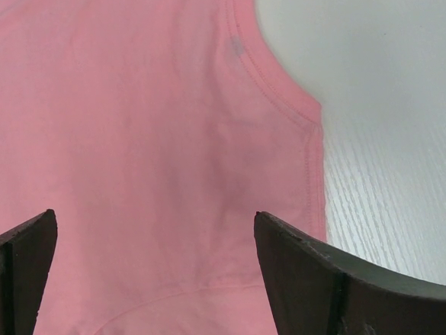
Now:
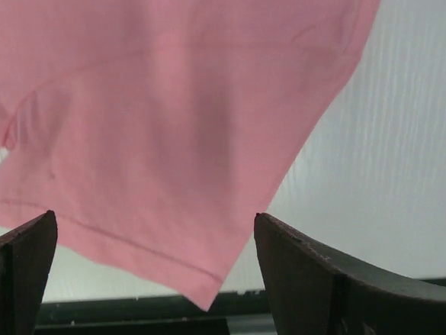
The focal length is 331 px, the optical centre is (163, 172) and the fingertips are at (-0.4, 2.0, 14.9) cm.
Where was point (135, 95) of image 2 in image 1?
[168, 326]
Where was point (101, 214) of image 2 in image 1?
out of view
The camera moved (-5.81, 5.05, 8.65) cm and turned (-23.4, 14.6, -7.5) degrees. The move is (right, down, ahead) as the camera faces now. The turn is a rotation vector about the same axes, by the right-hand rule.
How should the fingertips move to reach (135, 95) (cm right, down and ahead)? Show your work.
In image 1: (168, 326)
Lens distortion: small
With the camera's turn undone = (168, 326) rotated by (23.4, -14.6, 7.5) degrees = (74, 177)
Shift in y = 177 − 95 = 82 px
Pixels from centre = 177 − 172 = 5 px
Depth = (focal length × move down − pixels from centre × move ahead) ÷ shift = (331 × 5.05 − 5 × 8.65) ÷ 82 = (1671.55 − 43.25) ÷ 82 = 1628.3 ÷ 82 = 19.9 cm
Right of the camera = (x − centre x) × depth ÷ focal length = (135 − 163) × 19.9 ÷ 331 = -1.7 cm
Down from the camera = (y − centre y) × depth ÷ focal length = (95 − 172) × 19.9 ÷ 331 = -4.6 cm
From the fingertips = (right, down, depth) − fingertips = (-1.7, -4.6, 19.9) − (-0.4, 2.0, 14.9) = (-1.3, -6.6, 5.0) cm
Between the fingers? no
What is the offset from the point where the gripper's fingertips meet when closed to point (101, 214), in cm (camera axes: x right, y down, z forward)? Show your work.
In image 1: out of view, so can't triangulate
Depth ≈ 22.0 cm
Right of the camera = (x − centre x) × depth ÷ focal length = (101 − 163) × 22.0 ÷ 331 = -4.1 cm
Down from the camera = (y − centre y) × depth ÷ focal length = (214 − 172) × 22.0 ÷ 331 = 2.8 cm
From the fingertips = (right, down, depth) − fingertips = (-4.1, 2.8, 22.0) − (-0.4, 2.0, 14.9) = (-3.7, 0.8, 7.1) cm
Between the fingers? no
